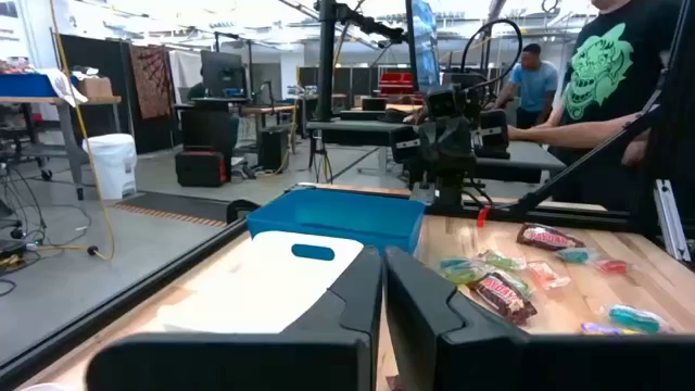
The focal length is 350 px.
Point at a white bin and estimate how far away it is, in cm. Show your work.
Position in the image: (114, 153)
Edges: (110, 135), (122, 198)
Span in the image = √((122 - 110)² + (198 - 135)²) = 64 px
Physical span ≈ 64.6 cm
Distance from the camera = focal length · physical span / span in the image = 350 · 64.6 / 64 = 353.3 cm
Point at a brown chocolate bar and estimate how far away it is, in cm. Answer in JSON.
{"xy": [536, 235], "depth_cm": 59.9}
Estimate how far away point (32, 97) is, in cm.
308.4
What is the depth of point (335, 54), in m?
1.146
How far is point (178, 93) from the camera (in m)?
4.417
